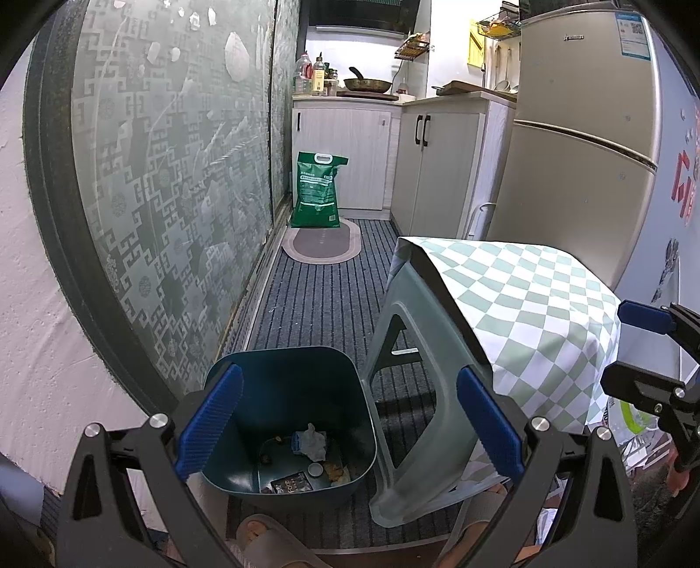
> Measure how far point column 360, row 226 and the bin at column 285, row 372 are from each other. [mm] Answer in JSON.
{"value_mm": 1197}
> Measure how far point column 380, row 223 and the stool at column 420, row 393 are from each other. [mm] Answer in JSON.
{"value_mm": 1130}
> Measure how far point column 292, row 266 and point column 554, row 283 are from each other. [mm] Answer in JSON.
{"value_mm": 978}
> Measure how far point column 411, row 133 and point column 235, row 374 are from each other. [mm] Answer in JSON.
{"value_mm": 1284}
